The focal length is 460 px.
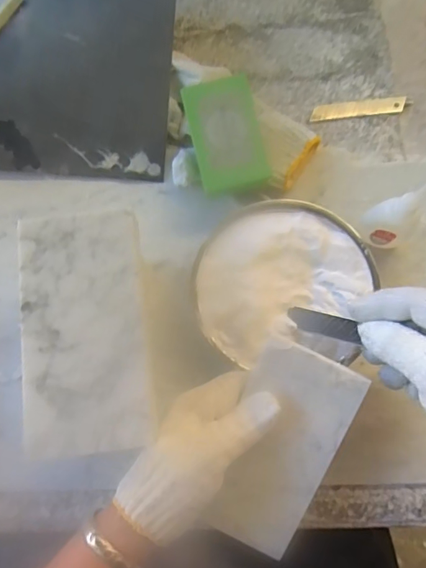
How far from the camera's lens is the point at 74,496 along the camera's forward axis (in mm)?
378

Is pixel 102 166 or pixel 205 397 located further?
pixel 102 166

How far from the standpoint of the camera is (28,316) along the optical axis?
290 mm

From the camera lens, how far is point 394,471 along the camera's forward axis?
1.259 feet

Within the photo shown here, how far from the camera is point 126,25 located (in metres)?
0.429

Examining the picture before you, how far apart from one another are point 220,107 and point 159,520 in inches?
12.53

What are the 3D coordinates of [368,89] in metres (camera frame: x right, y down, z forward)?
(0.158, -0.197, 0.464)

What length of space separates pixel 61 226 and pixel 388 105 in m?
0.346

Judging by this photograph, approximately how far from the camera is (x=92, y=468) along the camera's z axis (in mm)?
378

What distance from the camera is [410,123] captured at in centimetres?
46.4

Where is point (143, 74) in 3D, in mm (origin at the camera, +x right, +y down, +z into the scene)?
(-64, -194, 422)

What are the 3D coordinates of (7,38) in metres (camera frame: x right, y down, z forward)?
(-0.197, -0.235, 0.438)

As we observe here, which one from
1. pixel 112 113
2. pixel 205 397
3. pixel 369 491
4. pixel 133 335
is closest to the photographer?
pixel 133 335

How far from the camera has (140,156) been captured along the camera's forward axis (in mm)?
429

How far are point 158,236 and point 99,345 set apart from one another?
16.1 cm

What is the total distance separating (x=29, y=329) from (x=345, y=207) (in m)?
0.289

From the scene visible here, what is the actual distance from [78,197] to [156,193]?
7.3 centimetres

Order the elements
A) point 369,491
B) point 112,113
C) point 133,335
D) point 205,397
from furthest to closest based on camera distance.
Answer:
point 112,113
point 369,491
point 205,397
point 133,335

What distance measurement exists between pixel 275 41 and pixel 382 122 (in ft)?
0.464

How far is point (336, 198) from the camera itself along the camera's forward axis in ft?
1.394

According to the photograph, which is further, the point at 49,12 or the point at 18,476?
the point at 49,12

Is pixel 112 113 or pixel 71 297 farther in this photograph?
pixel 112 113

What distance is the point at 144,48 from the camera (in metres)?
0.425
